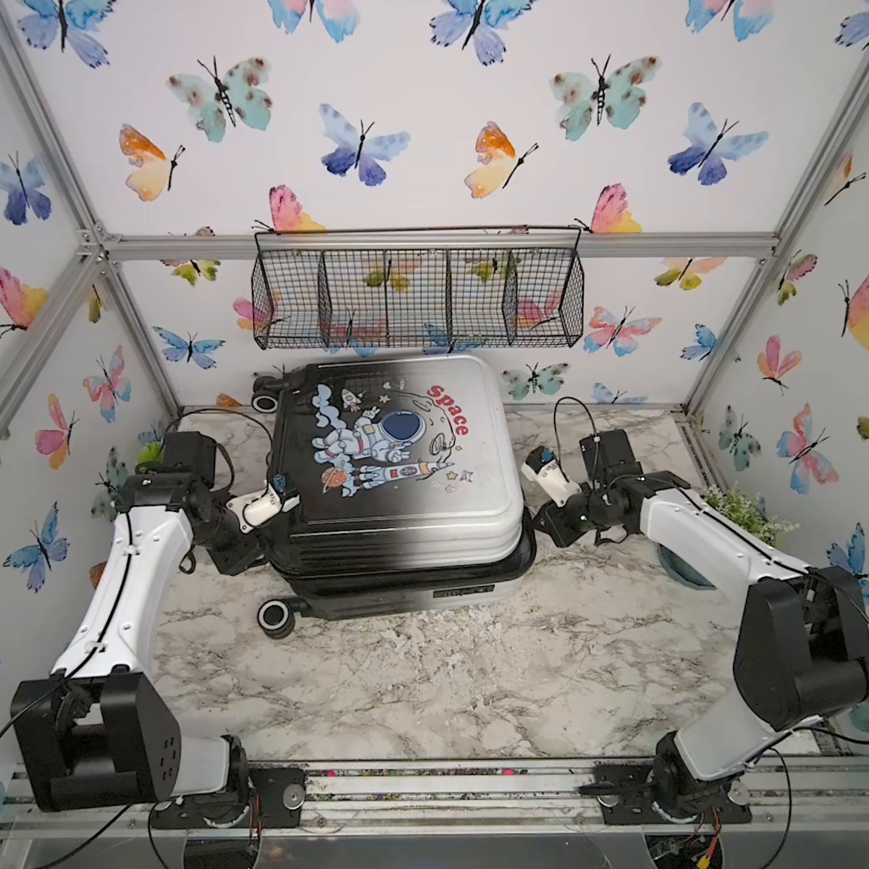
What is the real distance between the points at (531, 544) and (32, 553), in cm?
77.6
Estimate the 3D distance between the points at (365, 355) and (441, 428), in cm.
35.9
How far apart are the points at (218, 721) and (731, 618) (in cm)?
84.7
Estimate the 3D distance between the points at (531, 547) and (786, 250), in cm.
68.0
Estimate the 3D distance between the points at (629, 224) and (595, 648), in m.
0.723
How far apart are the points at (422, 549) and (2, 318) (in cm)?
69.2
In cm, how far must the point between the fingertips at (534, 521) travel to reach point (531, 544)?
4.6
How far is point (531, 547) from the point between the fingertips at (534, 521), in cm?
5.4
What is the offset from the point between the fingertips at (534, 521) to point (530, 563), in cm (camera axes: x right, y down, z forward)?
-2.0, 6.1, -5.6
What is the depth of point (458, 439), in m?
0.868
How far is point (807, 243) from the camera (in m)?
0.929
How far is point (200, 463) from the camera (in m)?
0.665
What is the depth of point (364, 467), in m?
0.841
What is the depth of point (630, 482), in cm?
66.8
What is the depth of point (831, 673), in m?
0.469
